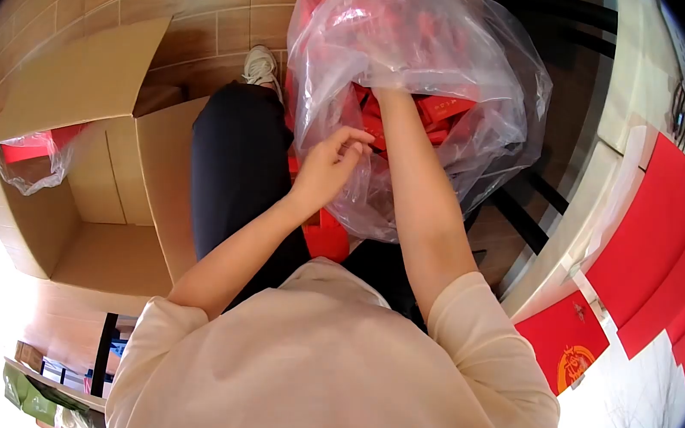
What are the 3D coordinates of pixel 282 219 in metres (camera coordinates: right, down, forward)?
(-0.070, 0.007, 0.306)

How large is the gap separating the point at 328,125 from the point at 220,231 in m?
0.210

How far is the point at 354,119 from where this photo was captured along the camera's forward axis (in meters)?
0.446

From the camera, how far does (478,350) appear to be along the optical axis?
18.0cm

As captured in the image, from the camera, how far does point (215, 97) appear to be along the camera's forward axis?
0.274 m

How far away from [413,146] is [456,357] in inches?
9.55

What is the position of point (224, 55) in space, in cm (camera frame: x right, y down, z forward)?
(-33.2, -46.5, 61.2)

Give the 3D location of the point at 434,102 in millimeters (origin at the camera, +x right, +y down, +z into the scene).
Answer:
(195, -236, 501)

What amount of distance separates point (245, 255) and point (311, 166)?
0.424 feet

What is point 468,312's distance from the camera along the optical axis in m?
0.203

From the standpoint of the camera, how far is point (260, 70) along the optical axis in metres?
0.591

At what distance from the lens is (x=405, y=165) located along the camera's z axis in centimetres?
31.8

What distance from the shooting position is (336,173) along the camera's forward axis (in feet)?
1.006

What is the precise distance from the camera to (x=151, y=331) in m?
0.191

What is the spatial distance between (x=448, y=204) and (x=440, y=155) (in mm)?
197

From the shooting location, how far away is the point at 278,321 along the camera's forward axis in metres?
0.241
